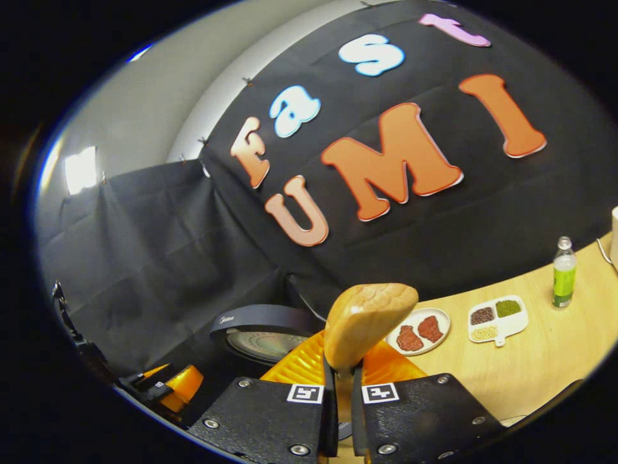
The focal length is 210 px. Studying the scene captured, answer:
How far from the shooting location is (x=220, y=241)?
1120mm

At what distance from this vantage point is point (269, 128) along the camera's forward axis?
71.9 cm

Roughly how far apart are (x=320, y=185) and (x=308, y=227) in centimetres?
19.6

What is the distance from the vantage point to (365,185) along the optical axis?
59.9cm

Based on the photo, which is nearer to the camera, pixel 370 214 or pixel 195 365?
pixel 370 214

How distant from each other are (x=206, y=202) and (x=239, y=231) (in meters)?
0.30

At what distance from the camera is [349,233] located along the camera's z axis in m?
0.70

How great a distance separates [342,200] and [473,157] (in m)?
0.44

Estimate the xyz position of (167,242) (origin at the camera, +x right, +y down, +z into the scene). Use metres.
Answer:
(-0.813, 0.061, 0.975)

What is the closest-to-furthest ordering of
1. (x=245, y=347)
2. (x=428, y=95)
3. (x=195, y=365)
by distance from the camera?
(x=245, y=347) < (x=428, y=95) < (x=195, y=365)

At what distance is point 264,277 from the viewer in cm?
108.1

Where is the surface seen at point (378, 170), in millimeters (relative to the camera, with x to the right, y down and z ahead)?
(200, -208, 560)

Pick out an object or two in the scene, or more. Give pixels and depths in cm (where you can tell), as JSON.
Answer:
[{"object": "wooden spoon", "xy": [367, 318], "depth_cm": 7.5}, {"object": "bottle", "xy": [564, 274]}]

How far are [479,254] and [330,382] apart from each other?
649 mm

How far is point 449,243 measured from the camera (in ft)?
1.73

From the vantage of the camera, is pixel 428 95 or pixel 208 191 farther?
pixel 208 191

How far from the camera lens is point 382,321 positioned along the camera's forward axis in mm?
75

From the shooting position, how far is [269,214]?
35.65 inches
